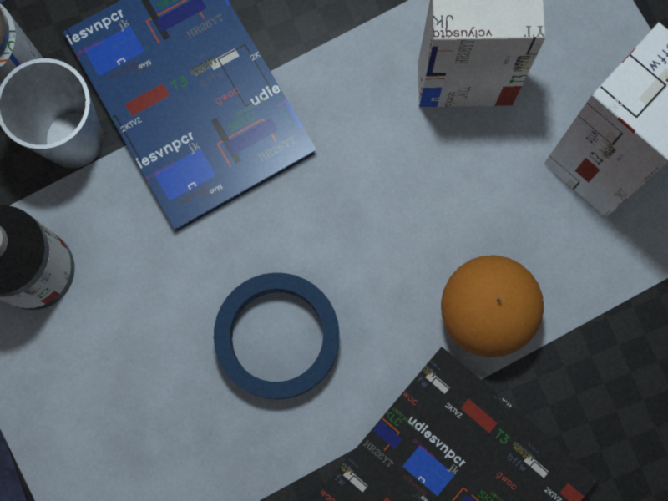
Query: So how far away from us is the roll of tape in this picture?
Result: 94.9 centimeters.
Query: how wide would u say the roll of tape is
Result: 10.1 centimeters.
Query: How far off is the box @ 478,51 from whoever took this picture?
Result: 86.1 centimeters.
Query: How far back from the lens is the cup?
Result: 98.2 centimeters.
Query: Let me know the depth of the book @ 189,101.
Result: 98.9 centimeters.
